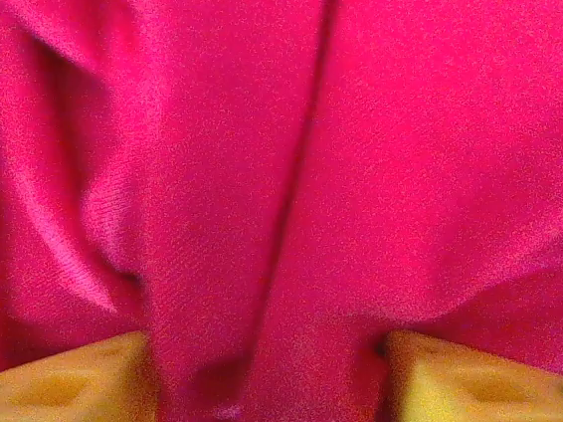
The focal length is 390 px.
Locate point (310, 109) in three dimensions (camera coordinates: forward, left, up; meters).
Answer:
(0.074, -0.006, 0.019)

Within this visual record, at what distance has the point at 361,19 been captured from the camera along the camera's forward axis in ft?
0.239

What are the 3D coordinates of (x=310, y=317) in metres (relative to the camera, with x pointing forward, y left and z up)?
(0.076, -0.006, -0.021)

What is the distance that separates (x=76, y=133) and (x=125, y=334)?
0.148ft

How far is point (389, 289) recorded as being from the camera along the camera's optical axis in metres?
0.076

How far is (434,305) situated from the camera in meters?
0.081

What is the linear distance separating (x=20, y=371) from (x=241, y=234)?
4.7 cm

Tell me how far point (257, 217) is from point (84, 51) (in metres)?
0.047

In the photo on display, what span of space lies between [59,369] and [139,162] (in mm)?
41

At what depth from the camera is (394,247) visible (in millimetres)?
76

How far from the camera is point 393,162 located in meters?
0.073

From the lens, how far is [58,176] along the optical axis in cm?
7.9

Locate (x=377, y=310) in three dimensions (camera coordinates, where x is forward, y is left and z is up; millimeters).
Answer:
(77, -19, -19)

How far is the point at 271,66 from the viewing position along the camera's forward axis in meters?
0.071

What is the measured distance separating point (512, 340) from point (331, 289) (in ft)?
0.162

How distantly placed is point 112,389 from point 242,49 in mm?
65

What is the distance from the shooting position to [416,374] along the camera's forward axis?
7.6cm

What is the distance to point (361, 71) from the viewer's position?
2.92 inches
